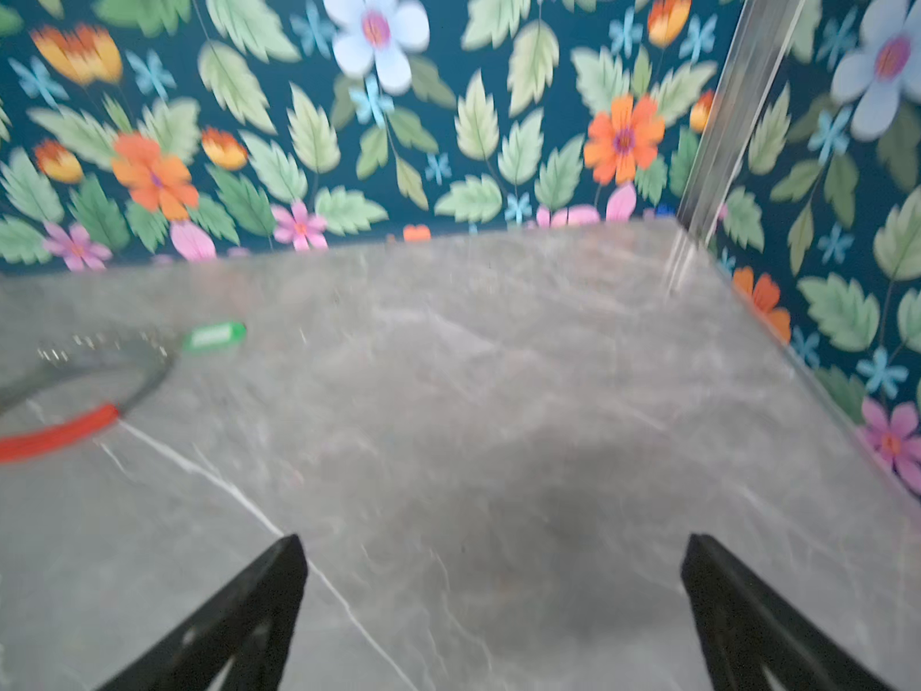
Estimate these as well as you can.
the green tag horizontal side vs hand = left
